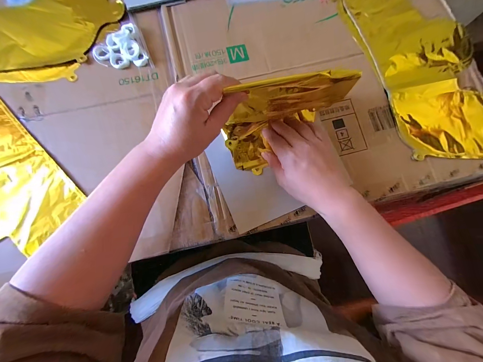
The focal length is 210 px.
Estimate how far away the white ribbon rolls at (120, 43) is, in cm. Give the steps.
Edge pixels: (92, 56), (148, 56)
Actual size ≈ 9.5 cm
Size in pixels = 148 − 92 = 56 px
Depth = focal length × actual size / size in pixels = 210 × 9.5 / 56 = 35.6 cm
